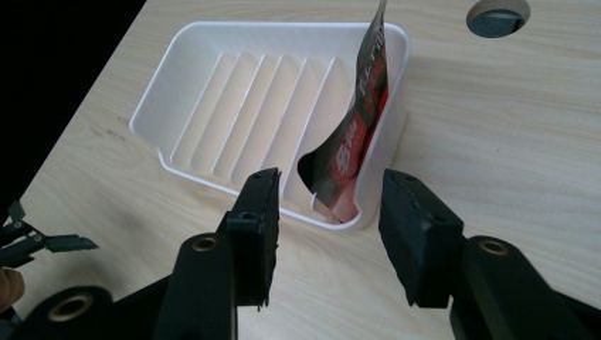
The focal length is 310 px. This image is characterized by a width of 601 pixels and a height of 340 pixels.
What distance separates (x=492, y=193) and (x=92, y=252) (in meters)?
0.445

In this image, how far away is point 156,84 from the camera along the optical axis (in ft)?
0.979

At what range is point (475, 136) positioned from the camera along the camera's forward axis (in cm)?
25.1

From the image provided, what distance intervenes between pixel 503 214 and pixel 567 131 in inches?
3.09

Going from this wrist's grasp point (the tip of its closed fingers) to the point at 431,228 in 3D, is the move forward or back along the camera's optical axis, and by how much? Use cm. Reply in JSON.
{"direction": "back", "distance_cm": 4.3}

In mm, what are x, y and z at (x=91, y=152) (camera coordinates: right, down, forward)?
(-312, -26, 458)

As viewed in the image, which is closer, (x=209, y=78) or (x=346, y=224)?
(x=346, y=224)

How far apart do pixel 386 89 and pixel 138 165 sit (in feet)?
1.123

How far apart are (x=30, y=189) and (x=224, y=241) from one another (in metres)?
0.591

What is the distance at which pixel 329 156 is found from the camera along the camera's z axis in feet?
0.478

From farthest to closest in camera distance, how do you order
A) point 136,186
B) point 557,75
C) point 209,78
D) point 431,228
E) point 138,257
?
point 136,186 → point 138,257 → point 209,78 → point 557,75 → point 431,228

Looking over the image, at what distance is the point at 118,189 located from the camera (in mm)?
406

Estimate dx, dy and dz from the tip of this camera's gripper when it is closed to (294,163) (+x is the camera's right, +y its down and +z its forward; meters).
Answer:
(-0.013, -0.011, 0.126)

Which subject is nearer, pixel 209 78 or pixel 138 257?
pixel 209 78

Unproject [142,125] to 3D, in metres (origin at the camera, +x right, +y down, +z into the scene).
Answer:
(-0.151, -0.043, 0.294)

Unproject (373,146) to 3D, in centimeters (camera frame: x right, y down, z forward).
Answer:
(4.4, -1.4, 18.6)

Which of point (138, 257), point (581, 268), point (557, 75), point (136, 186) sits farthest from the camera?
point (136, 186)

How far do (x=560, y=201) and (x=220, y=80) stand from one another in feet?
0.985

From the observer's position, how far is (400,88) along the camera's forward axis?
0.677 feet

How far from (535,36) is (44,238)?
1.572ft

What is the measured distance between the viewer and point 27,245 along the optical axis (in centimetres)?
28.7

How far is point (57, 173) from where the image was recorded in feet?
1.561

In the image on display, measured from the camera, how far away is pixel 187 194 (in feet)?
1.162

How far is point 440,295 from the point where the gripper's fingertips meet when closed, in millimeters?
52

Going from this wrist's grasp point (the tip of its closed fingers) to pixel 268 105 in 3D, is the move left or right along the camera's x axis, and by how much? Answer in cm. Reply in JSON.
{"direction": "left", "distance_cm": 3.7}

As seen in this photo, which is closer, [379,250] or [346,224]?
[346,224]

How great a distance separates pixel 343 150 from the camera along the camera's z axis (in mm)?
160
